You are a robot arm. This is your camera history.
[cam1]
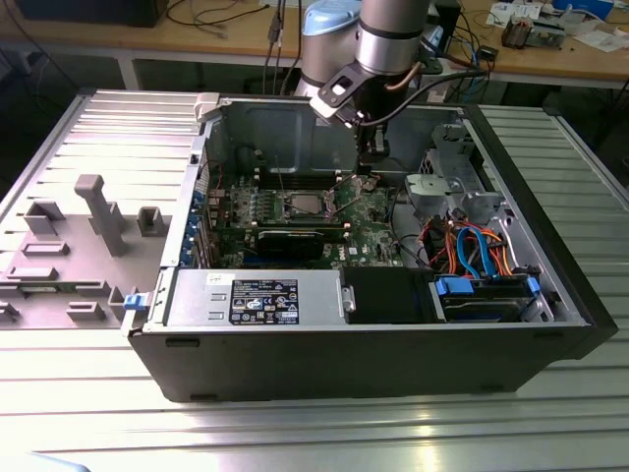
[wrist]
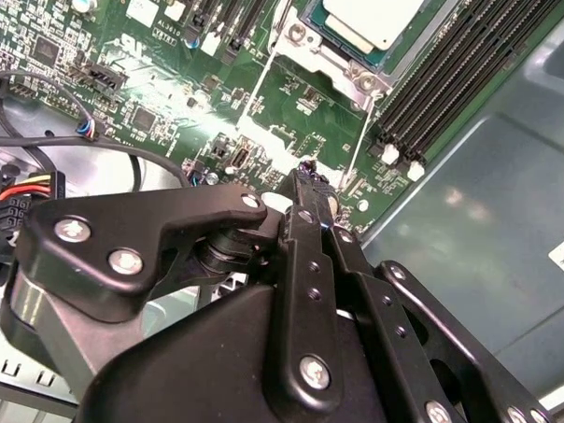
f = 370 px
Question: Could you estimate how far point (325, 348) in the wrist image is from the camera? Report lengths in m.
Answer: 0.070 meters

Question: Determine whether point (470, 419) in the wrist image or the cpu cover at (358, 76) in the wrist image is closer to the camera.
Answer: point (470, 419) in the wrist image

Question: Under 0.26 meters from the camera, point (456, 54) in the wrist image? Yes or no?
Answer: yes

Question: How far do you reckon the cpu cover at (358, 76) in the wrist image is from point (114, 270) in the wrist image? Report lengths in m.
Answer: 0.174 meters

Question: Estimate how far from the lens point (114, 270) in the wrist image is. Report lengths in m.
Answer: 0.066 meters

